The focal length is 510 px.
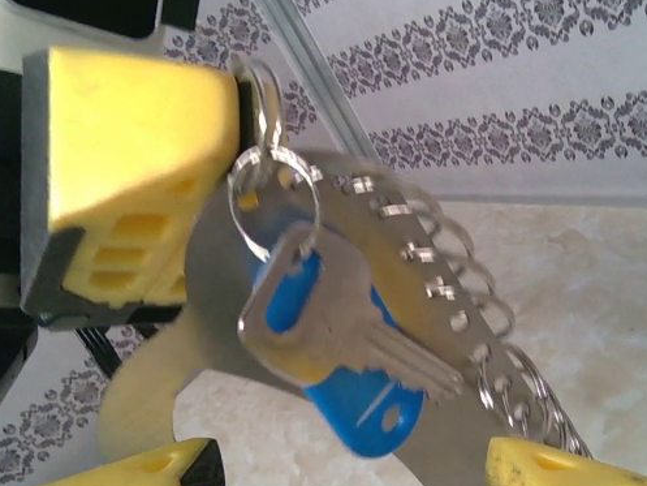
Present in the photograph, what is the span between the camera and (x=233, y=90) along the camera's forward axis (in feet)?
0.295

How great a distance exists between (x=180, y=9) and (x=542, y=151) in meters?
0.526

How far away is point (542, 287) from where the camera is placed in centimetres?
48.2

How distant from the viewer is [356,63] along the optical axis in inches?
29.65

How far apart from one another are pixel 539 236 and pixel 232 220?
520 mm

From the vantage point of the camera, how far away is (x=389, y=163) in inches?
33.44

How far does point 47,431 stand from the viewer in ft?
2.178

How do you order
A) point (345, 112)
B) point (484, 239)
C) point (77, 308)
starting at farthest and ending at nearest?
point (345, 112) → point (484, 239) → point (77, 308)

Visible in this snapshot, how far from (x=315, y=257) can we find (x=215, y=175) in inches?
0.90

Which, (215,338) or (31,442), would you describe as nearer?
(215,338)

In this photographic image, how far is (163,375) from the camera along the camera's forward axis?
10.7cm

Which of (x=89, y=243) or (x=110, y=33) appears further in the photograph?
(x=110, y=33)

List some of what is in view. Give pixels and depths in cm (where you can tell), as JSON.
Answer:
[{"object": "grey keyring", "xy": [319, 301]}, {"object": "keys", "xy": [326, 331], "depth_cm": 8.9}]

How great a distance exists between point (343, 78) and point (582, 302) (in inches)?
20.08

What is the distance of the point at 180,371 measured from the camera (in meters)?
0.107

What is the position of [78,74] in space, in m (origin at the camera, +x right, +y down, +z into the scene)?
(-0.043, -0.029, 0.093)

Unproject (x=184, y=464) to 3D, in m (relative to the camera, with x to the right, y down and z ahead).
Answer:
(-0.022, 0.035, 0.079)

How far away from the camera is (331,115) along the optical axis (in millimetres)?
834
